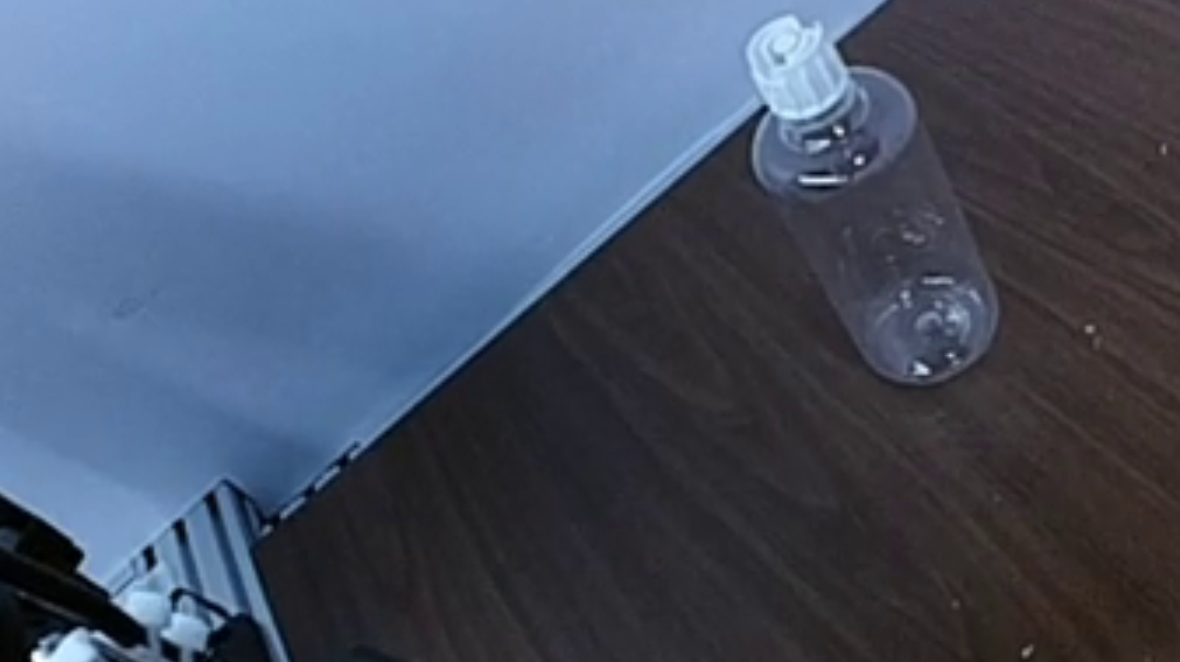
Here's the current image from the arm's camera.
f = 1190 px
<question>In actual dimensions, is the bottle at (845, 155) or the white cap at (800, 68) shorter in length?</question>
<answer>The white cap.</answer>
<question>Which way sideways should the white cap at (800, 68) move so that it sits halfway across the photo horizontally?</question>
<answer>Left.</answer>
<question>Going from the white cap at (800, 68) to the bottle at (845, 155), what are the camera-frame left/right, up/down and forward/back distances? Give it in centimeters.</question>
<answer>2.0 cm right; 2.9 cm down; 1.8 cm forward.</answer>
